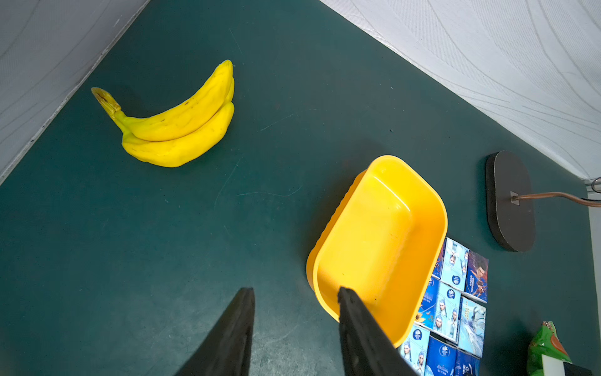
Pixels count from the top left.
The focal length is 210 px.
Operator: How far is the box at (381, 241) in front of your fingers, counting only the direction they point (m)? Roughly is fine.
Robot: 0.22
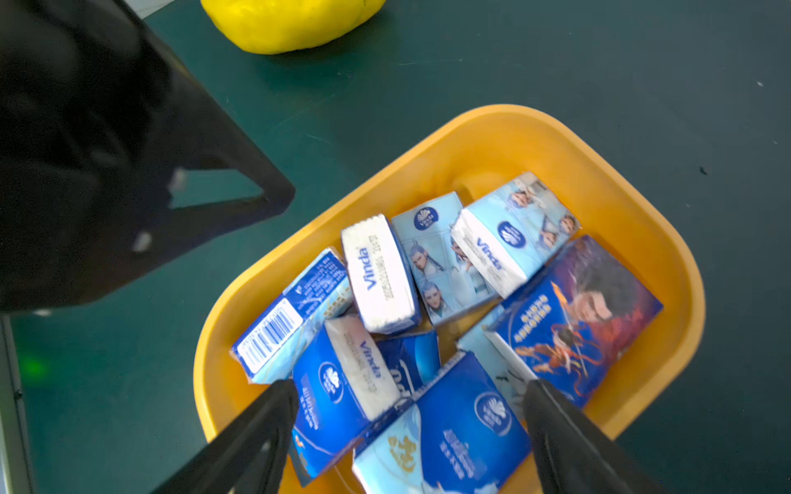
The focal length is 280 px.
Operator: How far is the box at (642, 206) in front of your fingers, counting only the direction they point (m)? Roughly is fine.
Robot: 0.08
